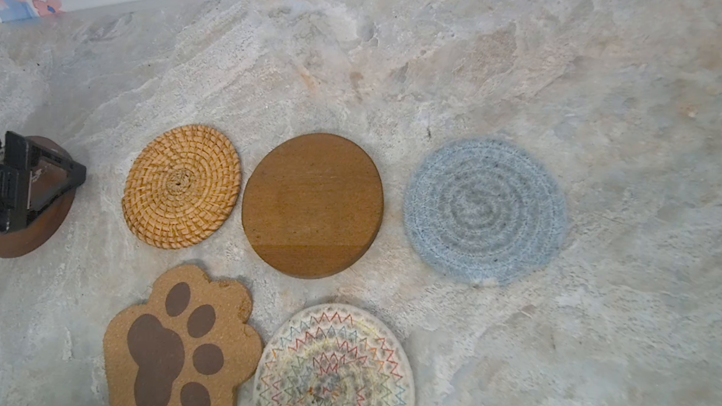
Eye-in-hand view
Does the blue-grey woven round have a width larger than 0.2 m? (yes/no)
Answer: no
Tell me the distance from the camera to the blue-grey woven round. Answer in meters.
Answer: about 0.273 m
